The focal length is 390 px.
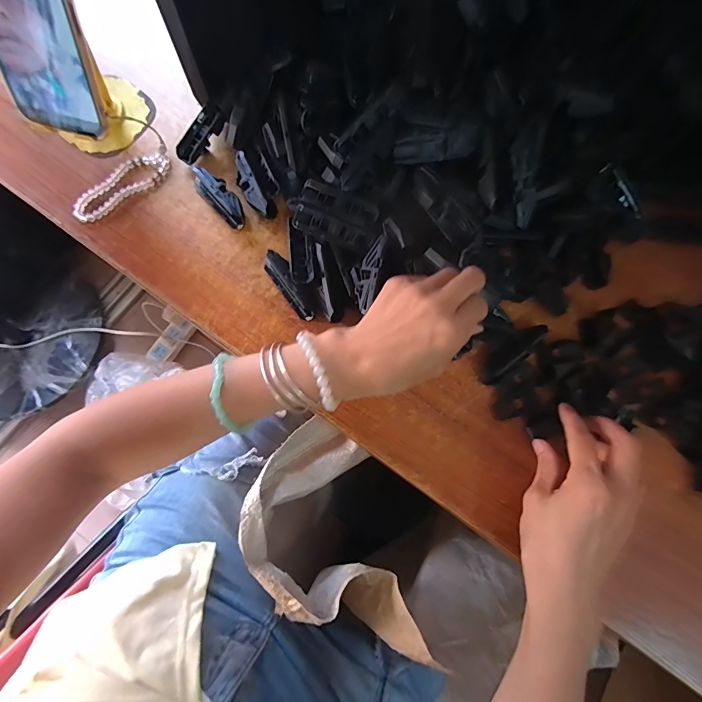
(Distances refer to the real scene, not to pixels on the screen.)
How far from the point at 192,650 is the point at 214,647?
0.095 feet

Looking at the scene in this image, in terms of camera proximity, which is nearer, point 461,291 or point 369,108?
point 461,291

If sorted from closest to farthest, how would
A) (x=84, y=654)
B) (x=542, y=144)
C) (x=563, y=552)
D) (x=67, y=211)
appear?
(x=563, y=552)
(x=84, y=654)
(x=542, y=144)
(x=67, y=211)

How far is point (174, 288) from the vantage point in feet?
1.200

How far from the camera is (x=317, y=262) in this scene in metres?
0.353

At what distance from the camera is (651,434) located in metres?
0.341

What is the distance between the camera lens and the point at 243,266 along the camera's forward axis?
1.228ft

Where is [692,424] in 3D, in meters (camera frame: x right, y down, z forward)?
(0.290, 0.062, 0.336)

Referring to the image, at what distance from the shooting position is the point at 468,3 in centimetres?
32.8

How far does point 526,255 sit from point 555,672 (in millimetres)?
309

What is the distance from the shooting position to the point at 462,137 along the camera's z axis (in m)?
0.332

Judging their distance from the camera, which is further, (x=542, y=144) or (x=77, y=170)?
(x=77, y=170)

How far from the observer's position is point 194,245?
37.8 centimetres

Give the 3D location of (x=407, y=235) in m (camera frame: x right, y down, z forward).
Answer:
(0.049, -0.101, 0.342)

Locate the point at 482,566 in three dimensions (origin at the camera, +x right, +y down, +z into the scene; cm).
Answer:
(14.9, 24.4, 44.8)

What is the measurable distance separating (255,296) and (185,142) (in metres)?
0.173

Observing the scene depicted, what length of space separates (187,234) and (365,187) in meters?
0.177

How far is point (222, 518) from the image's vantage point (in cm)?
42.9

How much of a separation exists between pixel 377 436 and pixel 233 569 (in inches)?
8.57

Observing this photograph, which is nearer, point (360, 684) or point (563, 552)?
point (563, 552)

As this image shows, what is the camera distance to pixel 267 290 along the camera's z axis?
1.209 ft

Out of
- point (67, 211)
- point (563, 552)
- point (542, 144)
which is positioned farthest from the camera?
point (67, 211)

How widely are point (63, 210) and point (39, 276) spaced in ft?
2.287
